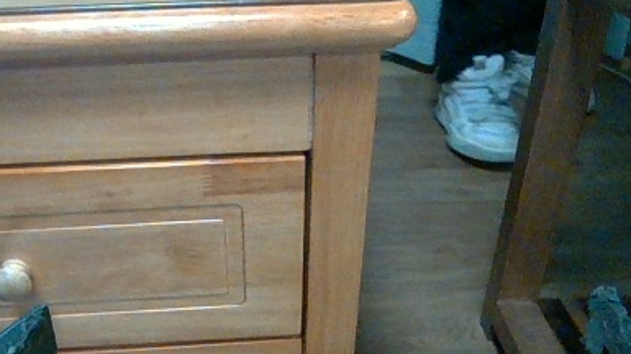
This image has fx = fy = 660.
the drawer at x=125, y=259 offset from gripper (L/R): Left 0.092 meters
remaining gripper advance to the drawer at x=125, y=259: 0.255 meters
